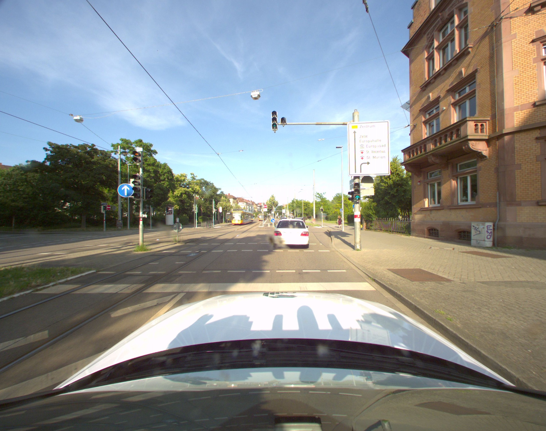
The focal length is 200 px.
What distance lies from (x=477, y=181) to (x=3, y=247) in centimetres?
2546

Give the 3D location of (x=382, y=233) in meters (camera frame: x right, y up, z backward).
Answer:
(8.24, -1.50, -15.93)

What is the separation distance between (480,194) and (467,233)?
1972 millimetres

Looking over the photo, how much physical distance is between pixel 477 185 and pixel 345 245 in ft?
21.0

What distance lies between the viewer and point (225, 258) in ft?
24.3

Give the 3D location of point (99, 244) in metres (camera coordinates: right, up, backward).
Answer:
(-10.40, -1.77, -12.00)

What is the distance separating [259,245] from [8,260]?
969 cm

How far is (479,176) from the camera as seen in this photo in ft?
30.4

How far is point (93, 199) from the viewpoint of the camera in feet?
93.6

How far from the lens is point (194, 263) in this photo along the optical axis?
673cm

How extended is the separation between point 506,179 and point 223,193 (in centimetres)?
6704

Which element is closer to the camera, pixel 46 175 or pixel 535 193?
pixel 535 193

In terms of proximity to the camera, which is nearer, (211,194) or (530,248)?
(530,248)

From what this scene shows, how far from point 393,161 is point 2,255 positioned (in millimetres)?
17592

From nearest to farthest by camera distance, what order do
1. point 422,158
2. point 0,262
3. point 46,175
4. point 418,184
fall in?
point 0,262
point 422,158
point 418,184
point 46,175

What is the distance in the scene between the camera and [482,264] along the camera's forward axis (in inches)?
228

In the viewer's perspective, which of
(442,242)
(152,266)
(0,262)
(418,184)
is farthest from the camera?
(418,184)

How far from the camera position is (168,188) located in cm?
3211

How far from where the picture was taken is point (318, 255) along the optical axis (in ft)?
27.1

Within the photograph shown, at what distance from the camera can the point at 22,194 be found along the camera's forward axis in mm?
27259

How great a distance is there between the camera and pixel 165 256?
26.4 feet

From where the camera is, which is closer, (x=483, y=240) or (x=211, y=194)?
(x=483, y=240)

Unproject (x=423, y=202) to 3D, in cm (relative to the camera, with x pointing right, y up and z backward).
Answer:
(915, 71, -1273)
